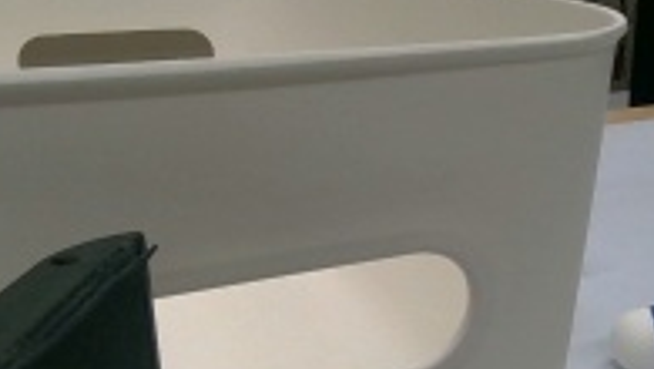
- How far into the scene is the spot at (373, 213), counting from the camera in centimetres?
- ~12.3 centimeters.
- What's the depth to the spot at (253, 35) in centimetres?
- ~35.8 centimeters.
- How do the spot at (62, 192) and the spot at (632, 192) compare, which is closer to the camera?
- The spot at (62, 192).
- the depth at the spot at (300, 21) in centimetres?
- ~33.6 centimeters.
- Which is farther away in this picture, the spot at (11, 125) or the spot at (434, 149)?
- The spot at (434, 149).
